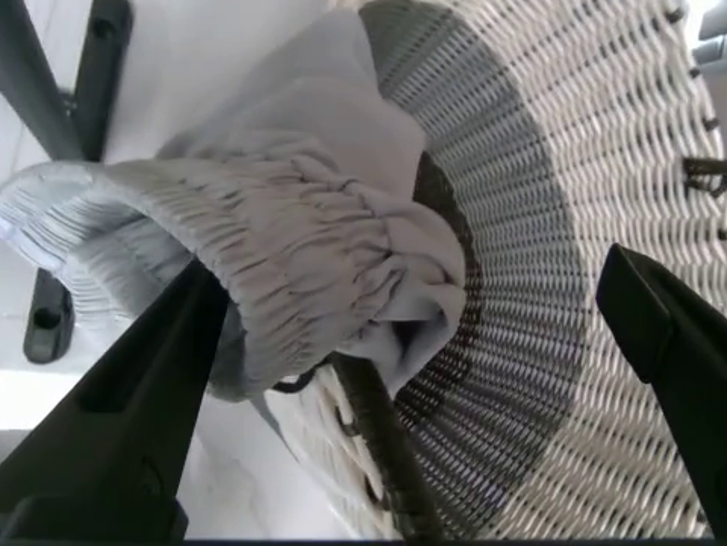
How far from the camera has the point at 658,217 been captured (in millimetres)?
367

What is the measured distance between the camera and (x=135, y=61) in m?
0.566

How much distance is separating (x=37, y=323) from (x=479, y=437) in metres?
0.478

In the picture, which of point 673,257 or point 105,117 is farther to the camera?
point 105,117

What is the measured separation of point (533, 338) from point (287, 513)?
41.1cm

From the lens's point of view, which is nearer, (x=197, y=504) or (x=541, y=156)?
(x=541, y=156)

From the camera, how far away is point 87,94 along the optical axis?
0.535 metres

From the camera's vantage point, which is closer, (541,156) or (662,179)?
(662,179)

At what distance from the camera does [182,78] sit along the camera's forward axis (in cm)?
58.8

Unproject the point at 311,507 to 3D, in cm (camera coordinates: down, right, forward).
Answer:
(32.3, -7.2, 68.2)

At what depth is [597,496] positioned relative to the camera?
0.386m

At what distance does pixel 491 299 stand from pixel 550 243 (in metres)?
0.119

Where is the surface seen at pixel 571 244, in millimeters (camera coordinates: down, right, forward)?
(-27, 196, 459)

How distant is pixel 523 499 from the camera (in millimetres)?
431

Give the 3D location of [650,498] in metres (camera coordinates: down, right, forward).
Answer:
(0.166, 0.212, 0.354)

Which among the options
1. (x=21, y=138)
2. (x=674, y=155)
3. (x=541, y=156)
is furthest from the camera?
(x=21, y=138)

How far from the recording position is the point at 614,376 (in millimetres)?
424

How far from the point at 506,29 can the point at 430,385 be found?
15.54 inches

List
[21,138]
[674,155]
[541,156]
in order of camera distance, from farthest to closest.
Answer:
[21,138]
[541,156]
[674,155]

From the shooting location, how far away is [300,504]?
0.676 meters

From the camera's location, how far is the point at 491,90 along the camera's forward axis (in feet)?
1.439

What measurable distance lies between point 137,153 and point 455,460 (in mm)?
490

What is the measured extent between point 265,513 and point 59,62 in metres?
0.591
